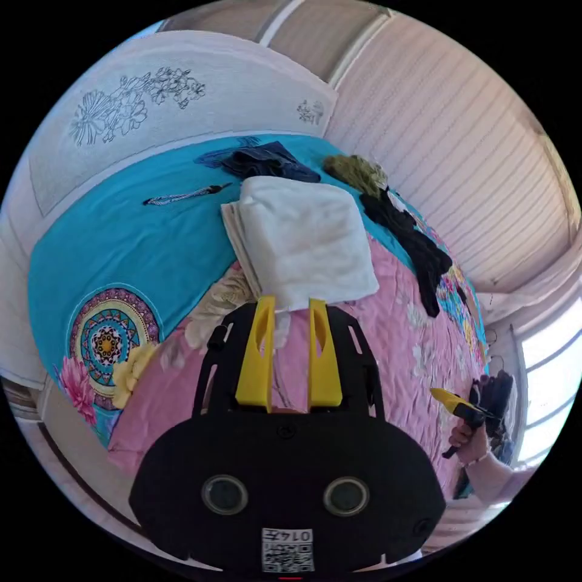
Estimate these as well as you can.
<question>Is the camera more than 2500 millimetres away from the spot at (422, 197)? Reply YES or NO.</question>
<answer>NO</answer>
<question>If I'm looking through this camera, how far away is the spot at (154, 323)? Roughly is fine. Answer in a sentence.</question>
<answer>Along the camera's viewing axis, the spot at (154, 323) is 209 millimetres out.</answer>
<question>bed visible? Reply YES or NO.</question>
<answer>YES</answer>
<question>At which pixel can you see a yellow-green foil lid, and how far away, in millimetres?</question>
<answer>No yellow-green foil lid in view, so I can't say.</answer>
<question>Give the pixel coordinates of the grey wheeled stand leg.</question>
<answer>I don't see the grey wheeled stand leg anywhere in the frame.</answer>
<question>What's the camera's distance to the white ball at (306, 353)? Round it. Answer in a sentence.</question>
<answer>I'd need a view that shows the white ball, and this one doesn't.</answer>
